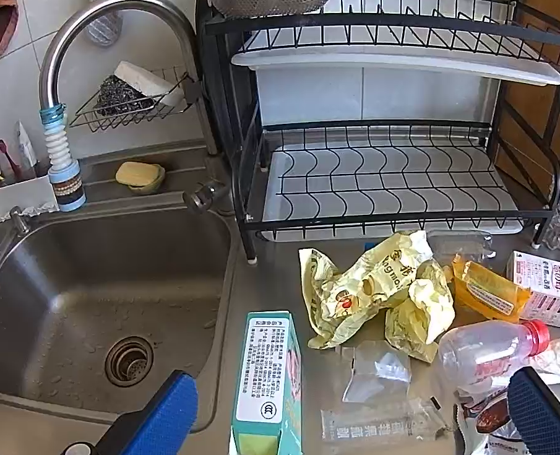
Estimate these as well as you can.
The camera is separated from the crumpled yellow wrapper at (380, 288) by 0.367m.
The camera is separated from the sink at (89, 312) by 0.779m.
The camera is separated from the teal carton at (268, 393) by 0.287m.
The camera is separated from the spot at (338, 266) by 0.484m.
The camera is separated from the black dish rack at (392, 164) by 0.576m.
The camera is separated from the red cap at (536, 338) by 0.319m.
